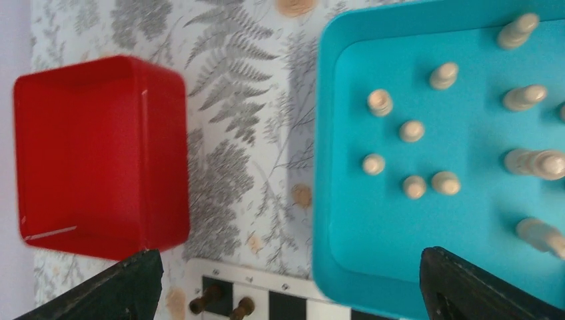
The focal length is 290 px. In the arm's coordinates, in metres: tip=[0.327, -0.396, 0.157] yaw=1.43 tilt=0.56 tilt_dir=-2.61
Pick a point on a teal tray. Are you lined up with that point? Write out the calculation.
Teal tray: pixel (385, 43)
Spot straight below the gripper: (356, 200)
Gap right in the picture ≈ 0.023 m
Gap up in the picture ≈ 0.121 m
Picture right, in the arm's axes = (cos(yaw), sin(yaw)) = (cos(1.43), sin(1.43)) = (0.140, 0.990)
Picture up, in the arm's axes = (-sin(yaw), cos(yaw)) = (-0.990, 0.140)
Move = gap right × picture right + gap up × picture up = 0.023 × (0.140, 0.990) + 0.121 × (-0.990, 0.140) = (-0.117, 0.040) m
Goal = tip + move = (0.327, -0.396) + (-0.117, 0.040) = (0.210, -0.356) m
Length of the move = √((-0.117)² + 0.040²) = 0.124 m
Lined up (within 0.02 m)? 0.124 ≥ 0.02, so no
